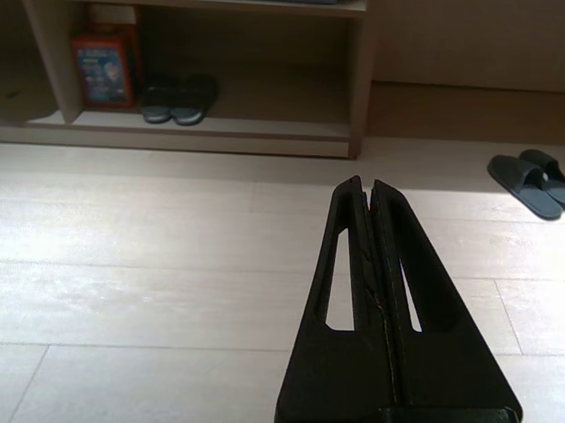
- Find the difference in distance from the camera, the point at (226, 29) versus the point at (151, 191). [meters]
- ~0.38 metres
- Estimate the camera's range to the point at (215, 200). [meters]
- ~1.19 metres
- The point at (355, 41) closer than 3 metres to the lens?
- yes
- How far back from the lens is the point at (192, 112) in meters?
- ~1.32 metres
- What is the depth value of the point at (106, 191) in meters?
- ~1.21 metres
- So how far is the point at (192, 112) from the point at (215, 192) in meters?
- ~0.27 metres
